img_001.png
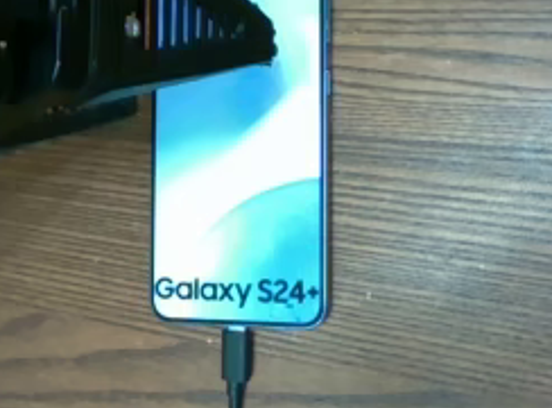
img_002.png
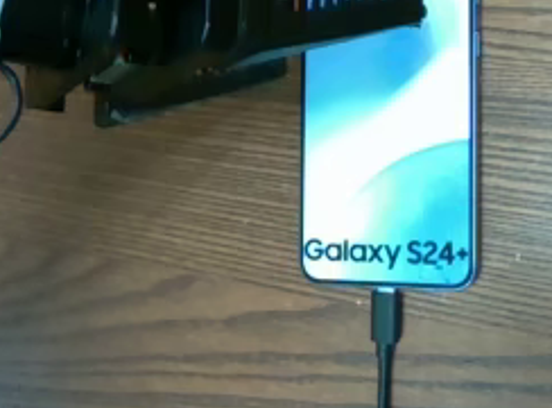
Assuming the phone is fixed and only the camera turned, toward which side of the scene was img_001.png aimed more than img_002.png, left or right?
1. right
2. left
1. right
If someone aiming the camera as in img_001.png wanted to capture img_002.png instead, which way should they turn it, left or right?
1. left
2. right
1. left
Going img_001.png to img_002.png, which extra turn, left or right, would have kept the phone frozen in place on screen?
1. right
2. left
1. right
